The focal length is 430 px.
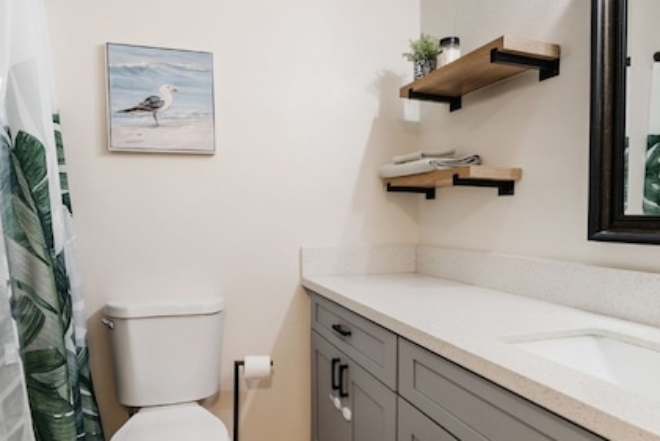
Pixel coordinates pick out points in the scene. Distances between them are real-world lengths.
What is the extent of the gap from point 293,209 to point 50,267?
98cm

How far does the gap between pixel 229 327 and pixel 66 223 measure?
775 mm

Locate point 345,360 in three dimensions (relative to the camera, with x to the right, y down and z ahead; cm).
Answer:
(5, 50, 157)

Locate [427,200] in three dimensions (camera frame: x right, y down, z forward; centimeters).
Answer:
(46, -10, 208)

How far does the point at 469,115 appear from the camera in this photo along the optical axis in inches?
71.0

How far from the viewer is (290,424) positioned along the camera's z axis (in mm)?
1968

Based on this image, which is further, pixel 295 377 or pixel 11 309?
pixel 295 377

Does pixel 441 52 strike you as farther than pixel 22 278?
Yes

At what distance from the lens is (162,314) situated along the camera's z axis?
1.59 metres

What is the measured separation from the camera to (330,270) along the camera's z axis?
196cm

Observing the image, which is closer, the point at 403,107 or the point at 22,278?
the point at 22,278

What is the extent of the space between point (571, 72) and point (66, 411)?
1.85 m

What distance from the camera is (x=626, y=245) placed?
4.04 ft

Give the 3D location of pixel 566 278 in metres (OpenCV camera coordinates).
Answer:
(0.71, 0.17, 1.37)

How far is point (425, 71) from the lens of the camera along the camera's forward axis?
5.94ft

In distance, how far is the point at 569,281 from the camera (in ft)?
4.45

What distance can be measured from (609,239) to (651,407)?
0.68 meters

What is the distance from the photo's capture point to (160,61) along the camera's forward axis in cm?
168

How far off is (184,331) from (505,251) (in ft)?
4.07

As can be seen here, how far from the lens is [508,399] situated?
0.84 metres

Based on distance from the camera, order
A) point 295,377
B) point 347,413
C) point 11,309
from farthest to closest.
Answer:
point 295,377 > point 347,413 > point 11,309

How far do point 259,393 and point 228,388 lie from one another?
144 millimetres

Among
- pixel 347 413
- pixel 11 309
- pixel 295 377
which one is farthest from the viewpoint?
pixel 295 377
